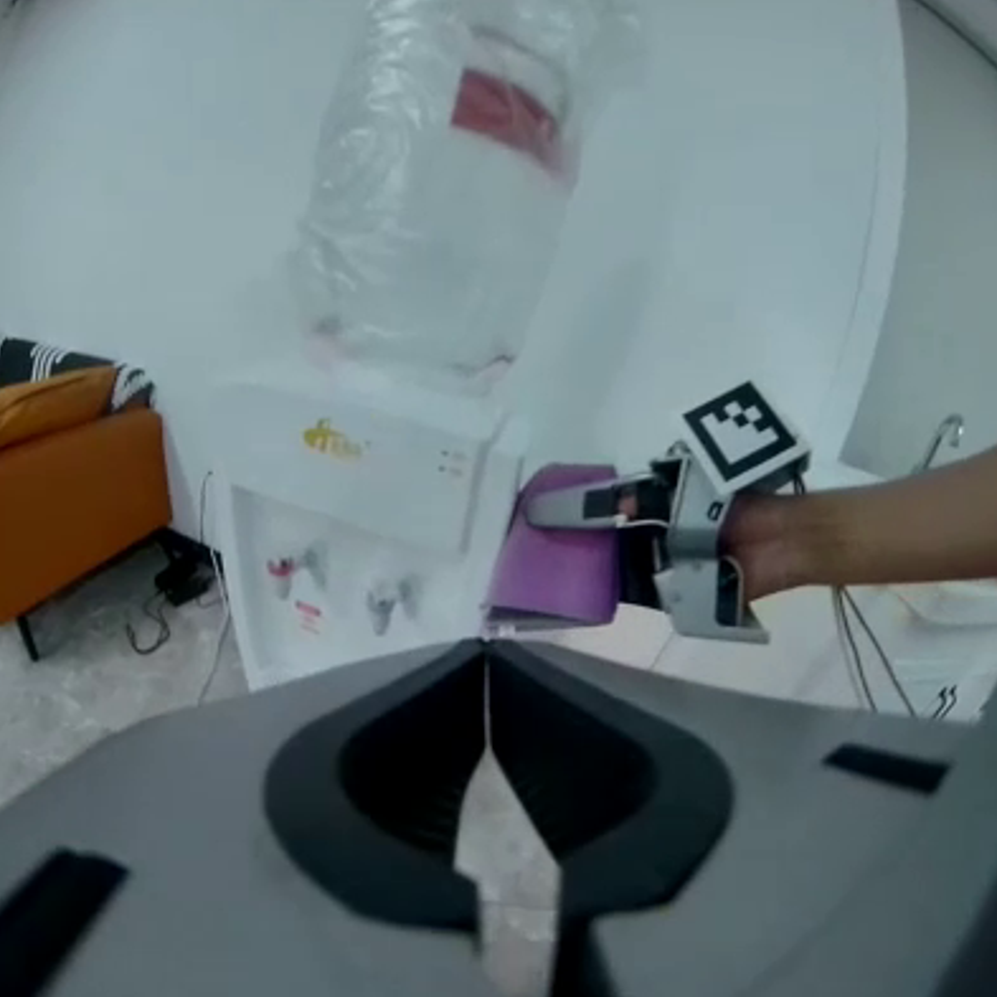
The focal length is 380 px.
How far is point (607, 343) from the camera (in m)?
0.745
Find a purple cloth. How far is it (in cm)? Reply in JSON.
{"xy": [556, 577], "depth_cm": 26.9}
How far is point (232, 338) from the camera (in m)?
0.854
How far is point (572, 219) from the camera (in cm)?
68.0
